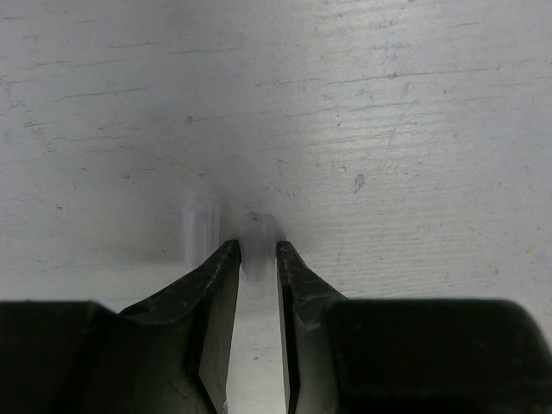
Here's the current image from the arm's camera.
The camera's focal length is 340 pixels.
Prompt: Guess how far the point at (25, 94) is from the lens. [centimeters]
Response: About 11 cm.

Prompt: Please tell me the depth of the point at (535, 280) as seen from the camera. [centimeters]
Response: About 17 cm.

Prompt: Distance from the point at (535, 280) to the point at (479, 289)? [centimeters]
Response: About 3 cm.

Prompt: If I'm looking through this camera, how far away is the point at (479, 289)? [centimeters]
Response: About 17 cm.

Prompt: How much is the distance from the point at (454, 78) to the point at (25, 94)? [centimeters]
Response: About 15 cm.

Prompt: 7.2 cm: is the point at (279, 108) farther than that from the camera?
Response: Yes.

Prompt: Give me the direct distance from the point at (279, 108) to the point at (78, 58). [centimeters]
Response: About 7 cm.

